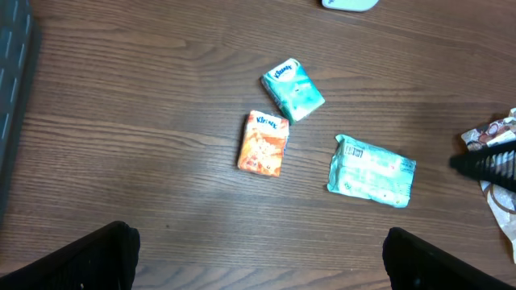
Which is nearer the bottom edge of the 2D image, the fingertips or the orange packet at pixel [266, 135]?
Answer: the fingertips
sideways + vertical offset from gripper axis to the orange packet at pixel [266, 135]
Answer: right 0.9 centimetres, then down 5.7 centimetres
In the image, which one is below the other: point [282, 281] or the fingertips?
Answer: point [282, 281]
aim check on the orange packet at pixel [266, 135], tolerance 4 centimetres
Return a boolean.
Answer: false
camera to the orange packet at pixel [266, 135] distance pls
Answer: 31.9 centimetres
